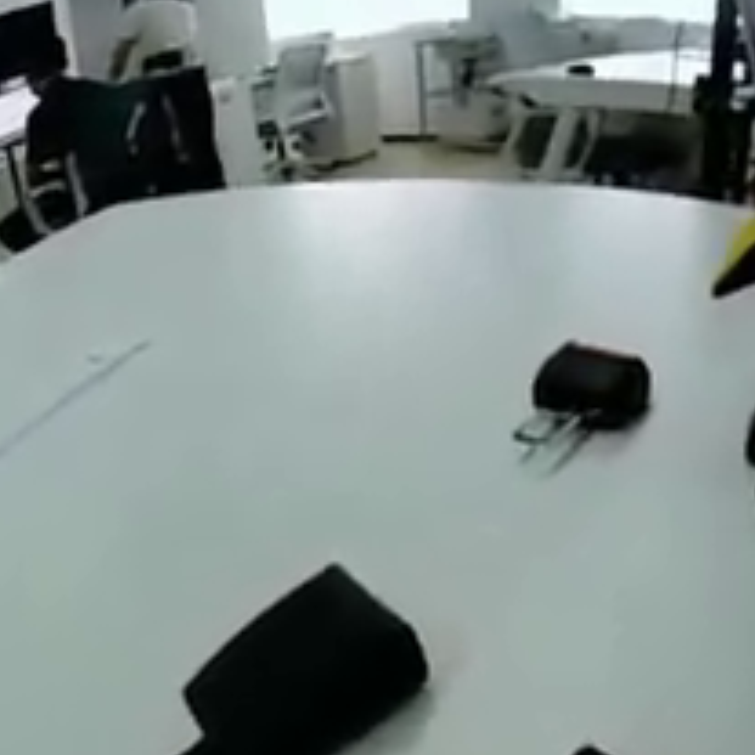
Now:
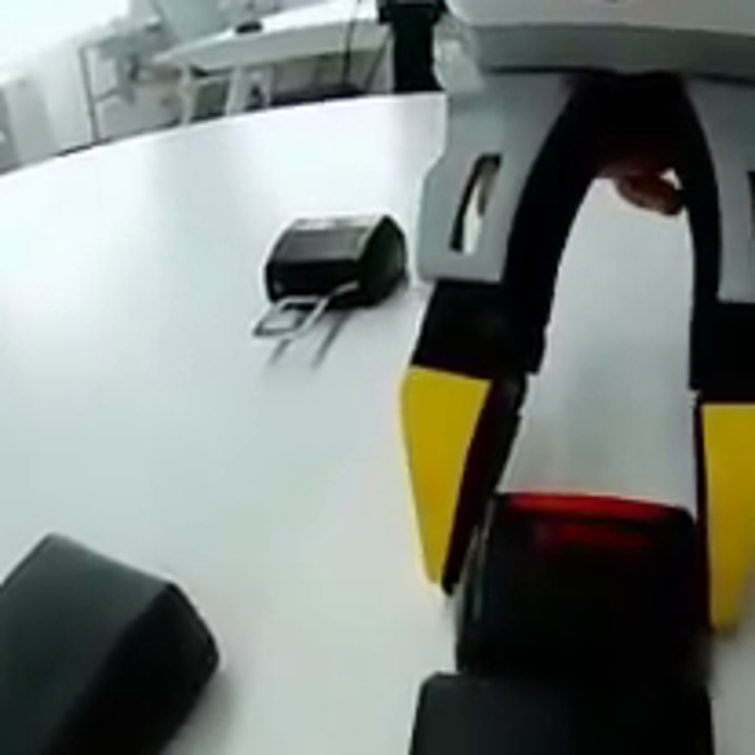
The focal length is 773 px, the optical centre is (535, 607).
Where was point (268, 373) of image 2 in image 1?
[518, 468]
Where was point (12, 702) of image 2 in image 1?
[288, 666]
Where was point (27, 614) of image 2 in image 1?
[308, 612]
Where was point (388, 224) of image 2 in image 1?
[637, 365]
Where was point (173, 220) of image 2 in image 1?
[474, 294]
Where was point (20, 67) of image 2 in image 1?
[357, 47]
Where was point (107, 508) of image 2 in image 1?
[378, 544]
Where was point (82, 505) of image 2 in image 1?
[359, 535]
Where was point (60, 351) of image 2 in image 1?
[362, 396]
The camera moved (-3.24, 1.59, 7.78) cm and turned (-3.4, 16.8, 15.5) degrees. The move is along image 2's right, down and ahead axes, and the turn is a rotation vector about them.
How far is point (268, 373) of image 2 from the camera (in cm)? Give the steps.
Same point in image 1: (518, 468)
Lens distortion: too large to triangulate
Depth by eye ≈ 24.7 cm
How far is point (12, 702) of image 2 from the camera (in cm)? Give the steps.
Same point in image 1: (288, 666)
Lens distortion: too large to triangulate
Depth by eye ≈ 12.8 cm
